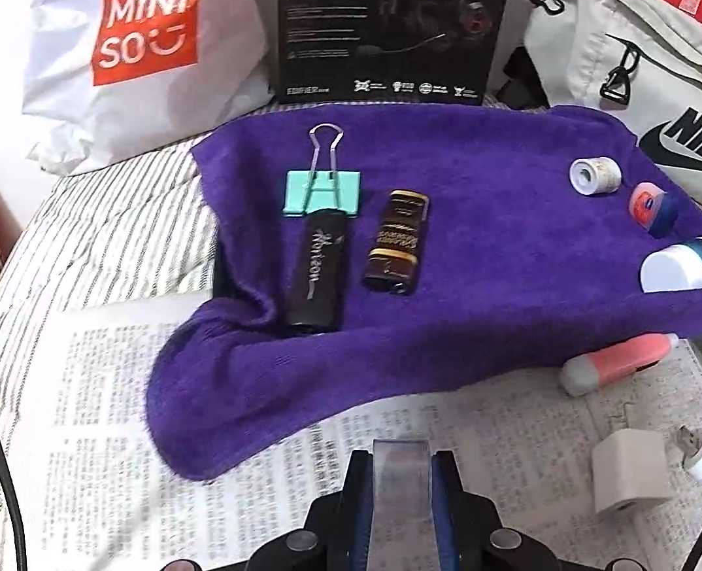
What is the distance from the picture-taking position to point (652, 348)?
0.160 m

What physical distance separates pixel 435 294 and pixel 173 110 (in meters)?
0.268

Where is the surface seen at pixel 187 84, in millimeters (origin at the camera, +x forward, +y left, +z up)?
(280, 135, 168)

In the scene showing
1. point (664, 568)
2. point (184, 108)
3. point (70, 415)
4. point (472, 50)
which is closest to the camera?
point (664, 568)

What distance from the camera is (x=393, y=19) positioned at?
0.317m

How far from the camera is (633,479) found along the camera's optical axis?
0.340 feet

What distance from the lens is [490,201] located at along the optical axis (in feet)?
0.820

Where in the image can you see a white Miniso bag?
[146,38]

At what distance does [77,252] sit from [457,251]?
250 mm

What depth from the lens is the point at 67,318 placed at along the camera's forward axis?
0.615 ft

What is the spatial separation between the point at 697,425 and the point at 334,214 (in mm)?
226

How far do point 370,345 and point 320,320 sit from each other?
0.129 ft

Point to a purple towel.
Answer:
(505, 299)

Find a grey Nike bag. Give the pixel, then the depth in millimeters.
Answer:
(701,123), 253 millimeters

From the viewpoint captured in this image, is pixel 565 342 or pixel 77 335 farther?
pixel 77 335

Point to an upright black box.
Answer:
(394, 5)

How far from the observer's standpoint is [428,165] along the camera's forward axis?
0.911 feet

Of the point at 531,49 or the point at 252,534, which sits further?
the point at 531,49

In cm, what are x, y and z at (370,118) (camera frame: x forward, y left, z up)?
(27.8, -1.1, 12.4)

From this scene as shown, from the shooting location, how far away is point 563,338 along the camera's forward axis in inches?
5.90

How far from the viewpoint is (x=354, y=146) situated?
279mm
